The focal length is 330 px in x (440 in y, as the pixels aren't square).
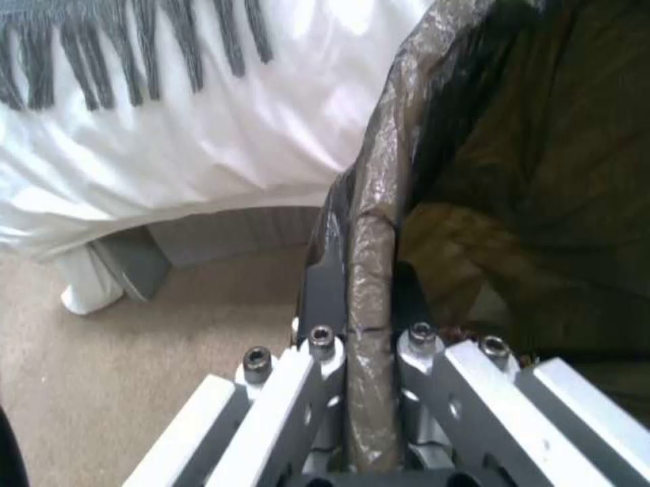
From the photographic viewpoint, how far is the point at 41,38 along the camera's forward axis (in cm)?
40.4

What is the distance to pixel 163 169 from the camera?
463mm

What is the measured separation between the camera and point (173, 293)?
77.7cm

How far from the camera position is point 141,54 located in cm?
38.2

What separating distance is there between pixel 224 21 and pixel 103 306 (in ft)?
2.218

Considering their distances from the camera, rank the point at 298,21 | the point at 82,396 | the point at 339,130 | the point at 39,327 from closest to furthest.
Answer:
the point at 298,21 < the point at 339,130 < the point at 82,396 < the point at 39,327

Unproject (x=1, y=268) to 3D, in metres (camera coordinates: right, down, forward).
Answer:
(-0.950, 0.047, 0.953)

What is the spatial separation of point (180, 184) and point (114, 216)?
152 mm

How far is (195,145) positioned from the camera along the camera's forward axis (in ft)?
1.409

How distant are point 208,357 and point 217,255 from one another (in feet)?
0.674

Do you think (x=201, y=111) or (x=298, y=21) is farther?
(x=201, y=111)

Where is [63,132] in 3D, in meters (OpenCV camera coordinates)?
(-0.372, -0.122, 0.463)

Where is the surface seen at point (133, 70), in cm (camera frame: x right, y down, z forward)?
(-23.1, -15.9, 39.3)

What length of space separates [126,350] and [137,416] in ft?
0.456

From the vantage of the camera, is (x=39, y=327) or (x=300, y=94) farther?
(x=39, y=327)

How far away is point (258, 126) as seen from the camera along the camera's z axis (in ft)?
1.308

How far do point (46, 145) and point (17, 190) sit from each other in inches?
4.39

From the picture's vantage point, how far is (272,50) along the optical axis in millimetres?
348

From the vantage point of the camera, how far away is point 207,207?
0.521 m

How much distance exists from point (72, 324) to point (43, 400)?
0.147m

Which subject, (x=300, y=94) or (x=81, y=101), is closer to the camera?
(x=300, y=94)

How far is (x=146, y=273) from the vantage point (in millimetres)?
766

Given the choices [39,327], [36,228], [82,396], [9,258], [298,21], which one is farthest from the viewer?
[9,258]
